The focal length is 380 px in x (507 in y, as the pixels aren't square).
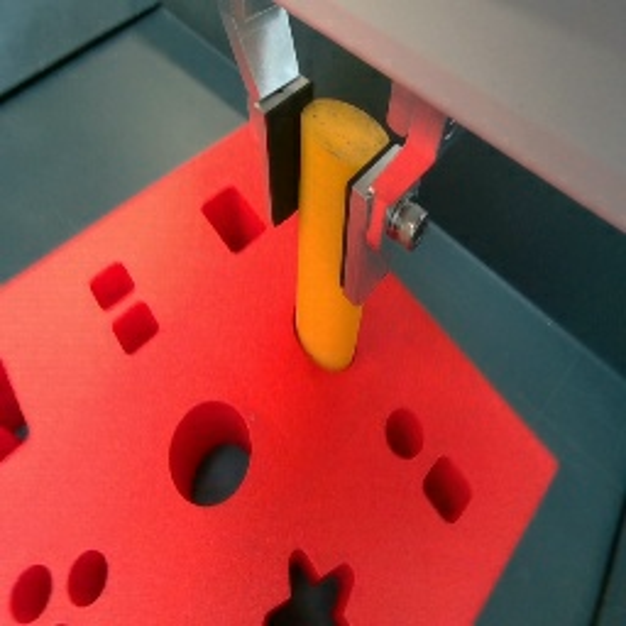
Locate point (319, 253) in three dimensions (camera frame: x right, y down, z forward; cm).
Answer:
(0.5, -1.8, 15.0)

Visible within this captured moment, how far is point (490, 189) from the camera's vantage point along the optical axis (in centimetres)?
26.1

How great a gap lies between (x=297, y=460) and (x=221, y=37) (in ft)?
1.05

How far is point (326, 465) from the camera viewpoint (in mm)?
169

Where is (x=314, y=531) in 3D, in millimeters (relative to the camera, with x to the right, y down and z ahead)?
(3, 68, 158)

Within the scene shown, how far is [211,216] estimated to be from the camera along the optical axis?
233 mm

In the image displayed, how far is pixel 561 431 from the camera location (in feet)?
0.77

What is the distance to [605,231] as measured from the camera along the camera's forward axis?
22.8cm

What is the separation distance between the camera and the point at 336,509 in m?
0.16

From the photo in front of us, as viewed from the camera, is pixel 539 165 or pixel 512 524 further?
pixel 512 524

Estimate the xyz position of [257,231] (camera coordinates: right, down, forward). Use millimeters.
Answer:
(-29, -37, 231)

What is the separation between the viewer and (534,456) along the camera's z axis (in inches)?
6.96

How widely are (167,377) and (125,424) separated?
23mm

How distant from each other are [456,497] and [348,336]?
0.249 ft

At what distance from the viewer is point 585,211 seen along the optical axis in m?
0.23

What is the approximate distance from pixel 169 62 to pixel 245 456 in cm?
28.8

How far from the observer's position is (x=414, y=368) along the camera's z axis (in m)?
0.19

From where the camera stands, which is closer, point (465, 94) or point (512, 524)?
point (465, 94)

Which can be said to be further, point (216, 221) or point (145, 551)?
point (216, 221)

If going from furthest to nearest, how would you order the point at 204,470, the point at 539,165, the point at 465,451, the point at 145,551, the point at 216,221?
the point at 216,221 → the point at 204,470 → the point at 465,451 → the point at 145,551 → the point at 539,165

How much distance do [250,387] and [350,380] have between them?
0.05 meters

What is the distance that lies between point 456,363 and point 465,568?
7.1 centimetres

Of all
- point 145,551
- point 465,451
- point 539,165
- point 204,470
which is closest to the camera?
point 539,165
